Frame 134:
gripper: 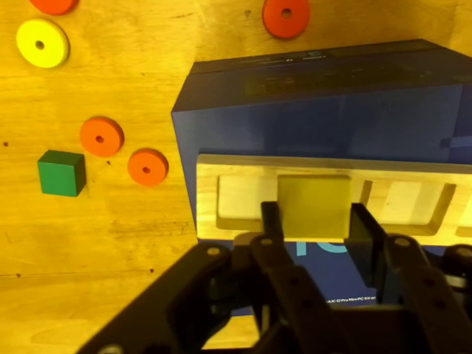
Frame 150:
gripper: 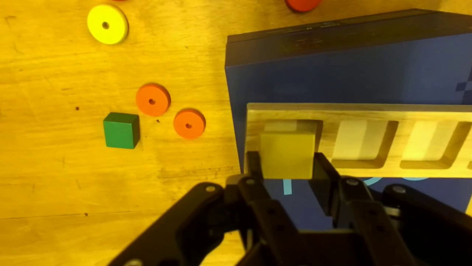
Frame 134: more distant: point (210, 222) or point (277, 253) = point (210, 222)
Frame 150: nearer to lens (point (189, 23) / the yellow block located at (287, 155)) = the yellow block located at (287, 155)
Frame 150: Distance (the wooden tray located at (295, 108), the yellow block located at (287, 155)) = 0.04 metres
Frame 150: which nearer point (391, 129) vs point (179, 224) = point (179, 224)
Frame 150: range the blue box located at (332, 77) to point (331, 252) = 0.12 metres
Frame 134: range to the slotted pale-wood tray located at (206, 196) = 0.21 metres
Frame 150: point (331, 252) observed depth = 0.09 metres
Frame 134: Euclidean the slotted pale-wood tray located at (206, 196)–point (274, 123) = 0.06 metres
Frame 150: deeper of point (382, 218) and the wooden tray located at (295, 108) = the wooden tray located at (295, 108)
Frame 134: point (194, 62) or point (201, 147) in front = point (201, 147)
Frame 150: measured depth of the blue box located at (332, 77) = 0.18 metres
